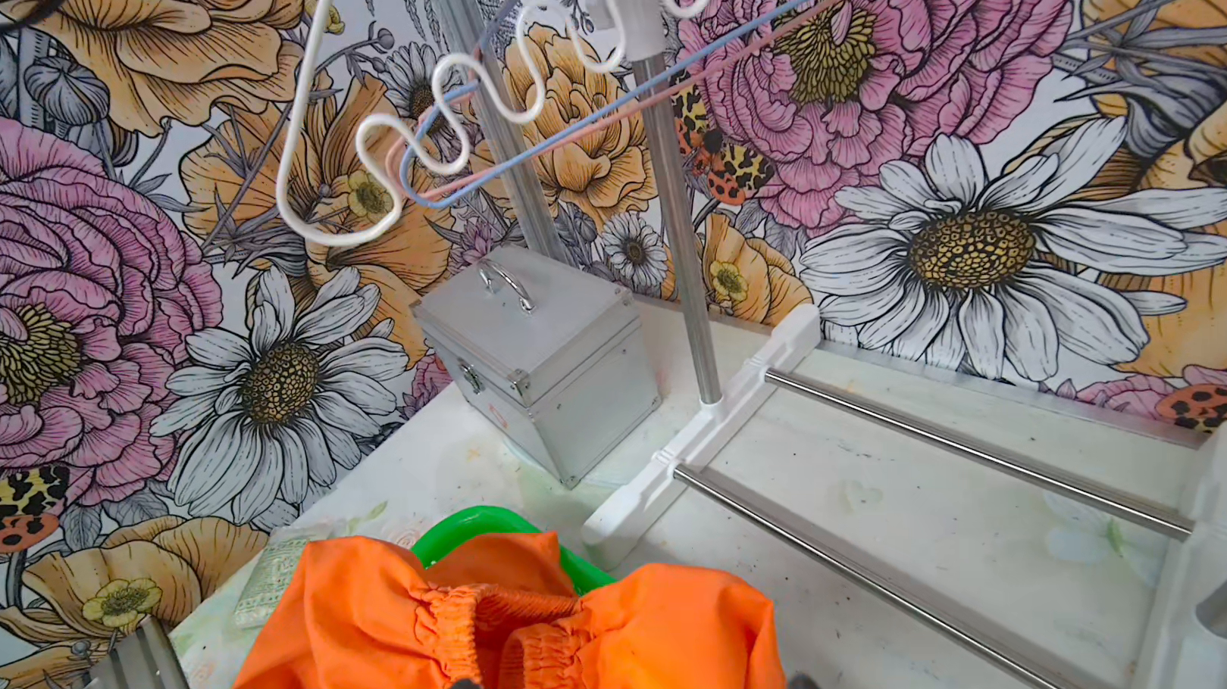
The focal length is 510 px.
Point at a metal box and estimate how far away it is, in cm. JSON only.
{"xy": [530, 328], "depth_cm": 52.6}
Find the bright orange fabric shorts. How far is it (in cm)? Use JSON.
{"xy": [631, 682], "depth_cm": 29.3}
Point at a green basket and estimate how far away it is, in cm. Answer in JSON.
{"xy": [485, 518], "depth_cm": 46.3}
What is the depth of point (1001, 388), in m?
0.549
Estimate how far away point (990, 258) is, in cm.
48.7
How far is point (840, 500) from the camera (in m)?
0.495
